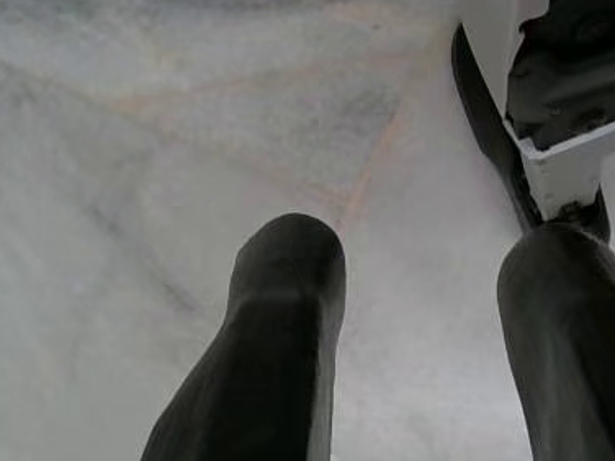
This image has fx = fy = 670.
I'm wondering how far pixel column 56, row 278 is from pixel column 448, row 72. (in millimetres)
About 352 millimetres apart.
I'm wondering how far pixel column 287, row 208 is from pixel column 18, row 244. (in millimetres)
About 224 millimetres apart.
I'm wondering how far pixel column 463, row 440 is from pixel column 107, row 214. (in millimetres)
About 337 millimetres apart.
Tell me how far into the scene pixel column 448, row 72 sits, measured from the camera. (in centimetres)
That's 46.9 centimetres.
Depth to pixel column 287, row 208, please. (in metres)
The camera is 0.510 metres from pixel column 287, row 208.
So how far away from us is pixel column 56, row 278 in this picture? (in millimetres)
557 millimetres or so.
